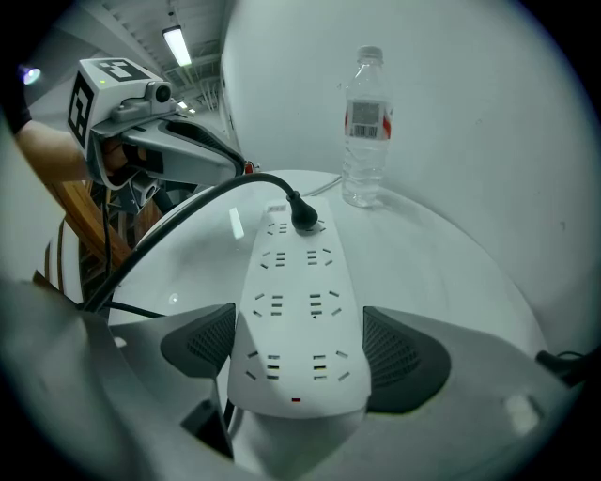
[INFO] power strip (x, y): 295,301
